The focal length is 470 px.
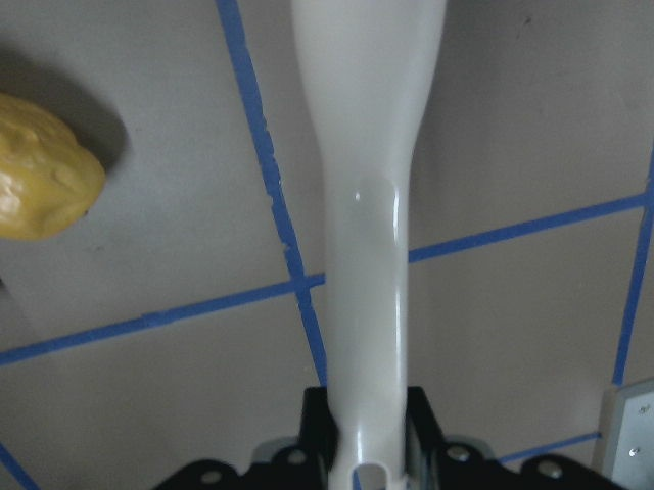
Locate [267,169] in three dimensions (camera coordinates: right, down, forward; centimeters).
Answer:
(-3.4, -4.3, 26.6)

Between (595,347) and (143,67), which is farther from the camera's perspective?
(595,347)

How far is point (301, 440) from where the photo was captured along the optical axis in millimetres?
122

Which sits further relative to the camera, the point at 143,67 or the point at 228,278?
the point at 228,278

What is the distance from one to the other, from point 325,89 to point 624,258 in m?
0.317

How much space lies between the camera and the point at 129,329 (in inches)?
11.94

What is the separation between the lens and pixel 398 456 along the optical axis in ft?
0.430

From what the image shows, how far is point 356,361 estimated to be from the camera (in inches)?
5.02

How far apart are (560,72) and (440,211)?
0.334 feet

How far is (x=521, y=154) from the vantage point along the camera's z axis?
0.942 feet

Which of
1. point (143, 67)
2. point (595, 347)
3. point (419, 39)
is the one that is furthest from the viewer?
point (595, 347)

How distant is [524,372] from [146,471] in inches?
12.25

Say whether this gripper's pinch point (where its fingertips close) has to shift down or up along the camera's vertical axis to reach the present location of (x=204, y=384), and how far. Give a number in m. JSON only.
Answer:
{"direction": "down", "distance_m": 0.040}

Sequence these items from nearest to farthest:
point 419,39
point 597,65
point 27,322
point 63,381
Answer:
1. point 419,39
2. point 597,65
3. point 27,322
4. point 63,381

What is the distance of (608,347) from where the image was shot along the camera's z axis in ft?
1.272

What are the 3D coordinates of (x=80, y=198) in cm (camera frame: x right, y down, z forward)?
(-11.4, -2.2, 21.7)

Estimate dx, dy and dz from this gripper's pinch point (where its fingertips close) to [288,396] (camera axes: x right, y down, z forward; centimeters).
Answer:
(-4.2, 5.5, 19.5)

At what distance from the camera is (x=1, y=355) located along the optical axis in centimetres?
29.8

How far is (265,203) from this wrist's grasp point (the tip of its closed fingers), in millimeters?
150

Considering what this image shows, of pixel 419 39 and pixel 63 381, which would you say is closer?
pixel 419 39

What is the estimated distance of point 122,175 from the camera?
0.254m

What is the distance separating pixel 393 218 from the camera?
12.2cm

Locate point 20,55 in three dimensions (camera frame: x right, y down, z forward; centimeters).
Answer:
(-14.3, -8.9, 22.0)

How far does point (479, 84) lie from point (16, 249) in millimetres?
274

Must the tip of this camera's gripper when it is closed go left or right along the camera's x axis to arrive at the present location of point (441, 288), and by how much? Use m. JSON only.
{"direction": "right", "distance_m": 0.066}

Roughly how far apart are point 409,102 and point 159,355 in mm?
264

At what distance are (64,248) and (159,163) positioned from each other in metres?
0.076
